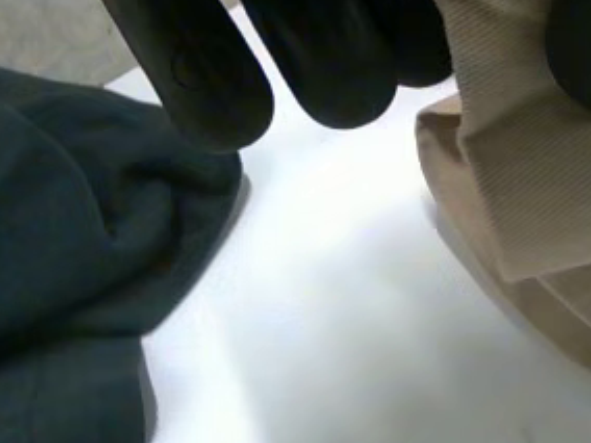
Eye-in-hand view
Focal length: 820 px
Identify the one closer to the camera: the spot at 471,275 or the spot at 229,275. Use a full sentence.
Of the spot at 471,275 and the spot at 229,275, nearest the camera position is the spot at 471,275.

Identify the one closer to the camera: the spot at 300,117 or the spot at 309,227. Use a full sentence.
Of the spot at 300,117 and the spot at 309,227, nearest the camera position is the spot at 309,227.

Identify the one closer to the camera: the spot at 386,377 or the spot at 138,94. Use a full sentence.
Of the spot at 386,377 and the spot at 138,94, nearest the camera position is the spot at 386,377.

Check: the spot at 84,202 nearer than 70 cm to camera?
yes

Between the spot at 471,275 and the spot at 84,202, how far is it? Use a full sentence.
As the crow flies, the spot at 84,202 to the spot at 471,275 is 13.6 cm.

